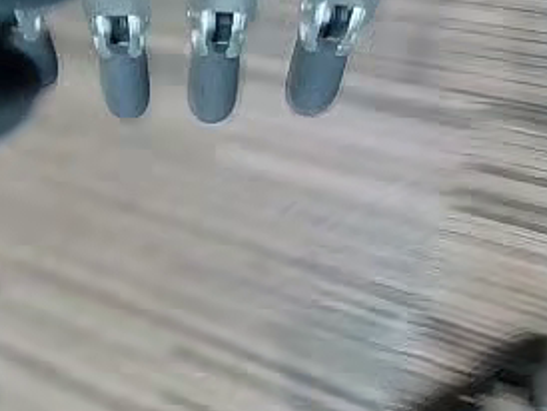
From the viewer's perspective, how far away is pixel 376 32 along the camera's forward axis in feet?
1.954

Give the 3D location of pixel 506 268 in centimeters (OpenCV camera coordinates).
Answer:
(20.0, 5.7, 57.2)

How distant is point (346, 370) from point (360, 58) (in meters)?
0.313

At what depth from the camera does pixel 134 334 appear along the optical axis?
71.5 cm

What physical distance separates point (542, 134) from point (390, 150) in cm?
12.1

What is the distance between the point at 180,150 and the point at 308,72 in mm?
528

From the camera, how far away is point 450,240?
0.585 meters

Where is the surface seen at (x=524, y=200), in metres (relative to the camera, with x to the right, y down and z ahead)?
(0.210, -0.003, 0.562)

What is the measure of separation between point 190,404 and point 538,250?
40.4 cm

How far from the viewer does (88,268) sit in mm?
720

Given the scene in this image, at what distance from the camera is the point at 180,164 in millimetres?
670

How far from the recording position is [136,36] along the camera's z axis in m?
0.139

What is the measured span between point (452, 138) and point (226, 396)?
1.213 feet

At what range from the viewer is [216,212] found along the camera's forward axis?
66.2 cm

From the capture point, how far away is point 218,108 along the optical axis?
6.47 inches

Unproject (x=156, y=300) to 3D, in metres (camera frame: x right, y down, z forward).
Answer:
(-0.139, 0.113, 0.702)

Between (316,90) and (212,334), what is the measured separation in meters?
0.566

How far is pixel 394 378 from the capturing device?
62.9 cm
